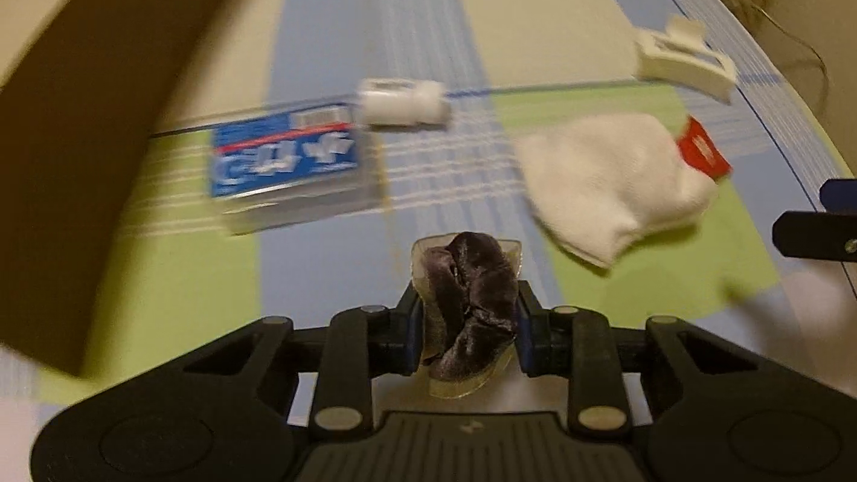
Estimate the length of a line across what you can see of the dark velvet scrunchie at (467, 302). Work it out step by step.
Physical span ≈ 4.3 cm
Opposite edges: (467, 231), (476, 374)
Apparent span = √((476 − 467)² + (374 − 231)²) = 143 px
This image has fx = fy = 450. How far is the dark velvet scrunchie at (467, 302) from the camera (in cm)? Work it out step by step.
Distance from the camera = focal length × physical span ÷ apparent span = 450 × 4.3 ÷ 143 = 13.5 cm
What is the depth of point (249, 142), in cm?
21.3
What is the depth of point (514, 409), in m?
0.180
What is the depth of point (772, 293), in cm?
22.9
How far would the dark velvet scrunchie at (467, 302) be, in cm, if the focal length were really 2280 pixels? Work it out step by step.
Distance from the camera = focal length × physical span ÷ apparent span = 2280 × 4.3 ÷ 143 = 68.6 cm
